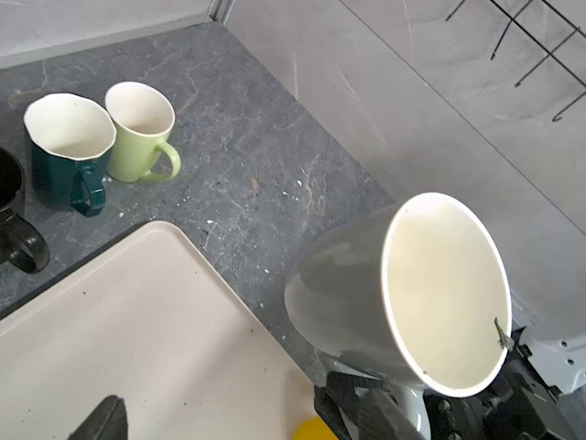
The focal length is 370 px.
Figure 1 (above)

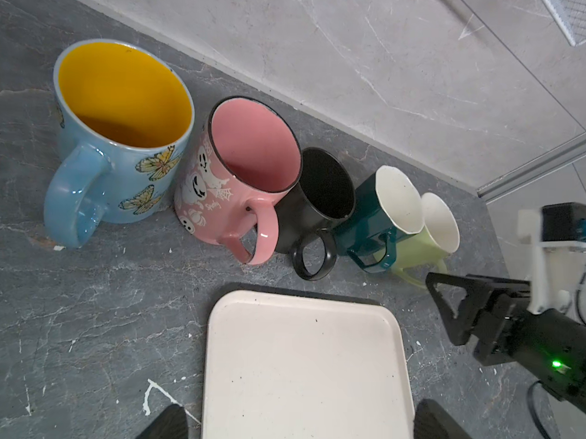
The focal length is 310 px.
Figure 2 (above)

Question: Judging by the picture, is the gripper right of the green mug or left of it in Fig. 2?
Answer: left

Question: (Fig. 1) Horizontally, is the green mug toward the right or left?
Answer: left

